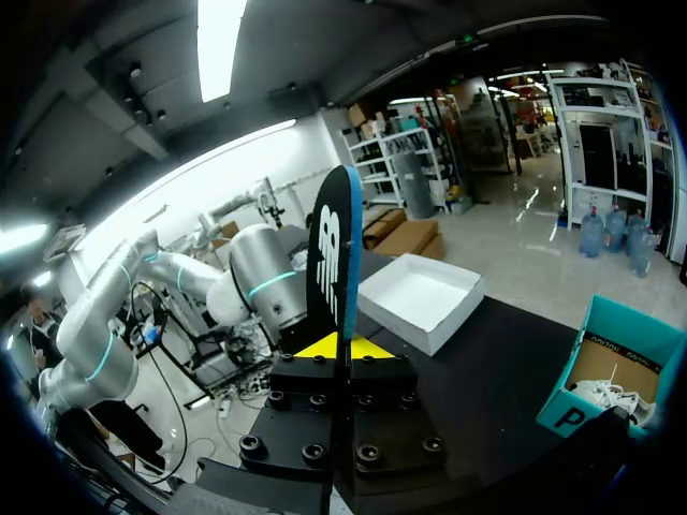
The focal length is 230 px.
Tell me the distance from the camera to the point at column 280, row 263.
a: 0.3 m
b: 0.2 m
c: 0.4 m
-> c
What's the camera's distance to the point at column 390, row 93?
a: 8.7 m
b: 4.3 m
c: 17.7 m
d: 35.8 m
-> b
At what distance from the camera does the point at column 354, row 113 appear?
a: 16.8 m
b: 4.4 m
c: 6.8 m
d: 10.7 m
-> b
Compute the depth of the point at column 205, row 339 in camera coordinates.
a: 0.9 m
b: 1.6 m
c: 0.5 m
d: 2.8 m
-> b
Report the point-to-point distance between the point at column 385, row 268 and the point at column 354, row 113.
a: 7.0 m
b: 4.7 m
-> b
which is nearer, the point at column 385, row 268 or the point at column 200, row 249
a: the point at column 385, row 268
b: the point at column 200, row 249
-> a
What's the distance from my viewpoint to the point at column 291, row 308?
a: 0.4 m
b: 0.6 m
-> a
